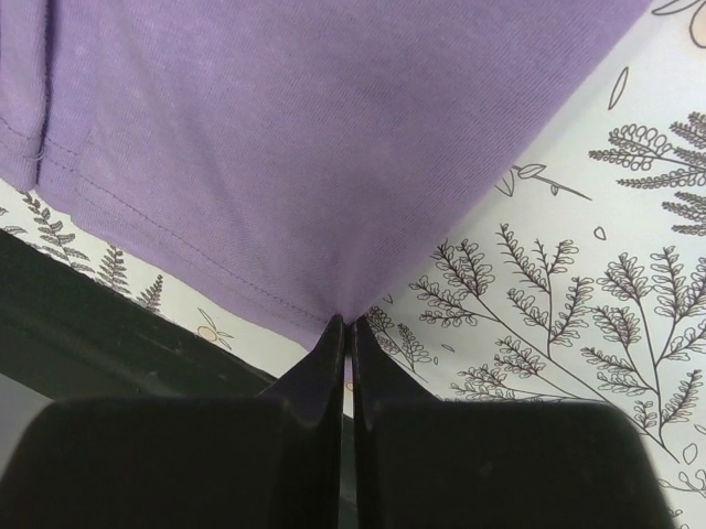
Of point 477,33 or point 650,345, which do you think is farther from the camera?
point 650,345

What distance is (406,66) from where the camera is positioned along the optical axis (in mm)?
98

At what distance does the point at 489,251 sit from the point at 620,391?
0.068 meters

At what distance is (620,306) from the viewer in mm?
122

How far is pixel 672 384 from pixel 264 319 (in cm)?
13.4

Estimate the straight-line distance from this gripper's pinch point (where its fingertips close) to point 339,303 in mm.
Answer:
11

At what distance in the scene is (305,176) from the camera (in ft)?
0.400

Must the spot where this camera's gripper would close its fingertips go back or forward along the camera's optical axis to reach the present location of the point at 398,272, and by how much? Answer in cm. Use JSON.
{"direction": "back", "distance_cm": 2.1}

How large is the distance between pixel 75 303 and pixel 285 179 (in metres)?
0.130

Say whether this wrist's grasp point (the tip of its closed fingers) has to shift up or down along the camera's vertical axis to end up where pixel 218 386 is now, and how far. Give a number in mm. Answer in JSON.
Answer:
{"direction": "down", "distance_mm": 34}

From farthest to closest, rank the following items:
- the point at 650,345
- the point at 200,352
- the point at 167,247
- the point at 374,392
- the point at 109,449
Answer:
the point at 200,352 → the point at 167,247 → the point at 650,345 → the point at 374,392 → the point at 109,449

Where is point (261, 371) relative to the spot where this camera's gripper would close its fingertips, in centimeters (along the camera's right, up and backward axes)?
(-3.7, -2.4, -3.4)

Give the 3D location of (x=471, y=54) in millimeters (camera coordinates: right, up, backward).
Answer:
(26, 46, -93)

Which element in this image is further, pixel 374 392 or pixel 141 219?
pixel 141 219

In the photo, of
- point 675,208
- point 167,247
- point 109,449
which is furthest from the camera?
point 167,247

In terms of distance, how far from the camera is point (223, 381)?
194mm

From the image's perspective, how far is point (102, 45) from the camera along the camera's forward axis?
4.52 inches

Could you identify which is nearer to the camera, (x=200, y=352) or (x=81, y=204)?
(x=81, y=204)

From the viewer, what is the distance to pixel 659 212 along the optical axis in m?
0.105

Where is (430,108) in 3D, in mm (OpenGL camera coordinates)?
(18, 38, -102)

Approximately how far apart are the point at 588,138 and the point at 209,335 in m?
0.150

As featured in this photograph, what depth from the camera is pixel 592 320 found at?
0.127 meters

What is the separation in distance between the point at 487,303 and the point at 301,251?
0.195 feet

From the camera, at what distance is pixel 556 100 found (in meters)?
0.093

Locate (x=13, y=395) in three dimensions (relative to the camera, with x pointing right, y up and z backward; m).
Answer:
(-0.208, -0.077, -0.263)

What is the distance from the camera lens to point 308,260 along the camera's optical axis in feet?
0.451

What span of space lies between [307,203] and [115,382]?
16.2cm
